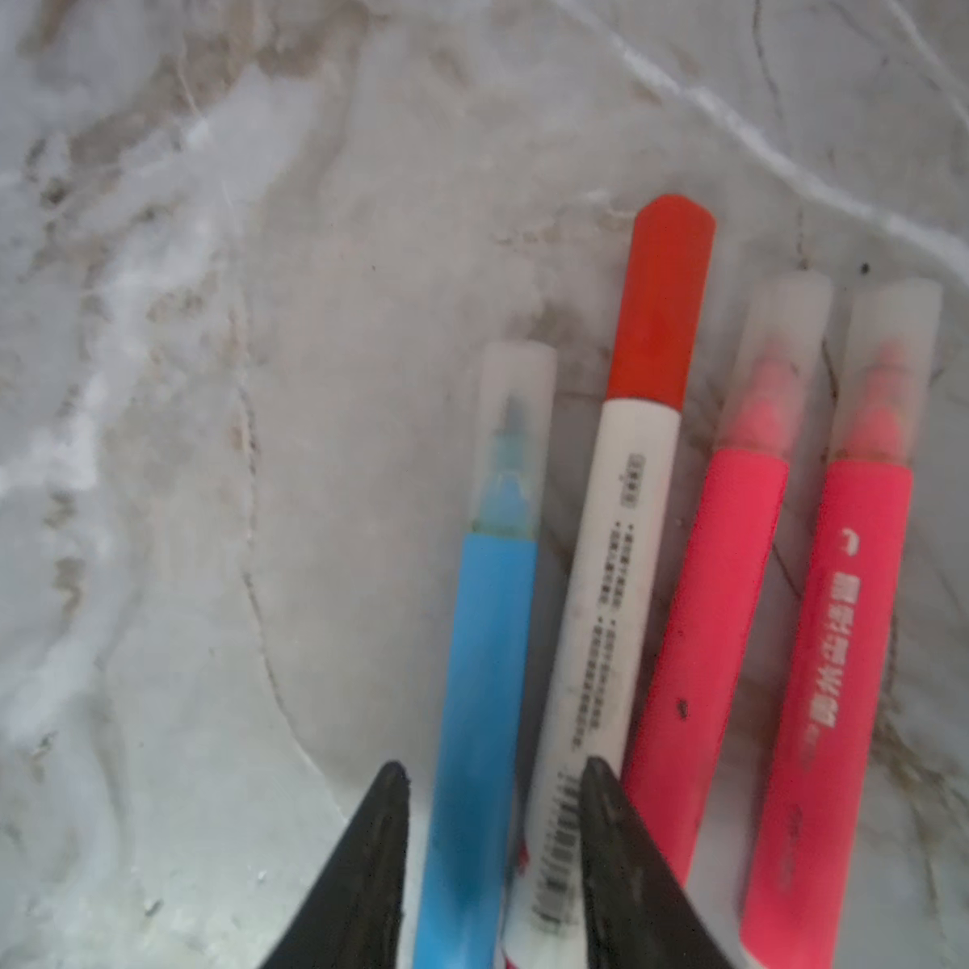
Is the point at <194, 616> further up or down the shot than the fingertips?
In the shot, the point at <194, 616> appears further up.
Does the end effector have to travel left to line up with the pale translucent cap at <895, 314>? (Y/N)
N
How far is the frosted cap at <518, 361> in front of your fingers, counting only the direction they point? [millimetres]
53 millimetres along the approach axis.
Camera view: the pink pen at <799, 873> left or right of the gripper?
Easy: right.
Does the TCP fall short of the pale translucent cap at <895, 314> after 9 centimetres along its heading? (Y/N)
N
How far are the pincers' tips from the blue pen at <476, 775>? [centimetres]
Estimated at 0.6 centimetres.
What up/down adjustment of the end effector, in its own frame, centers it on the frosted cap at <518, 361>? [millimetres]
Move 56 millimetres up.
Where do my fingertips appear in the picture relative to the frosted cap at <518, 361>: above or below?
The fingertips appear below the frosted cap at <518, 361> in the picture.
